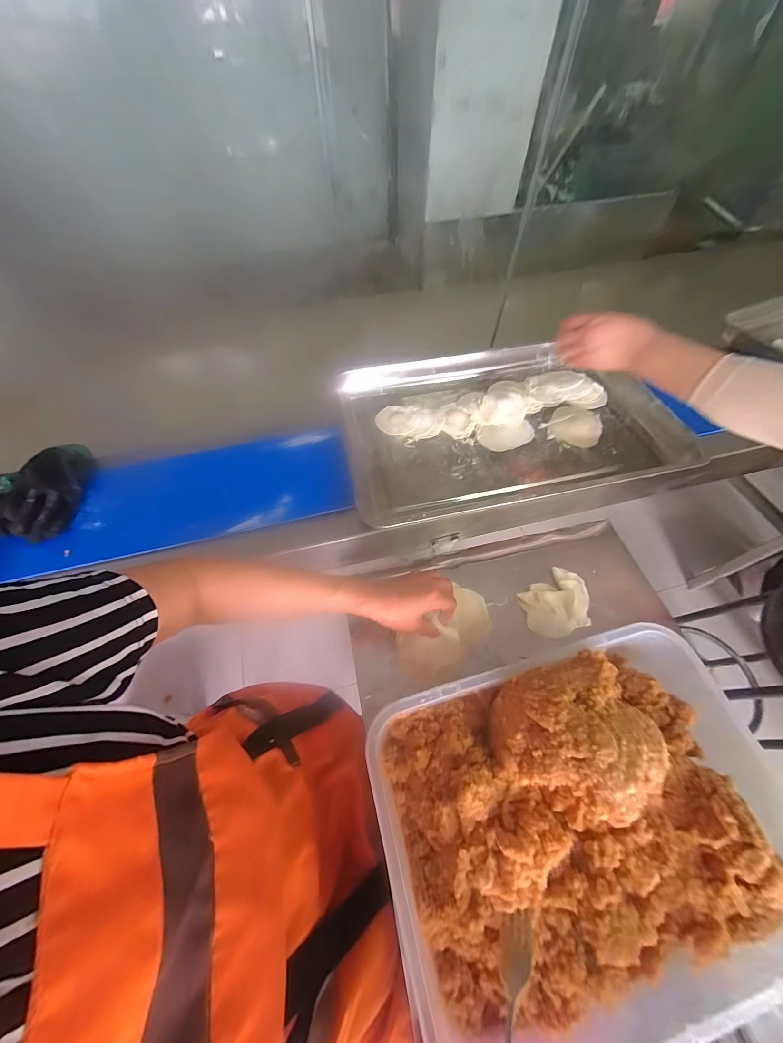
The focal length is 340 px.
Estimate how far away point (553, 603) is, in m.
0.524
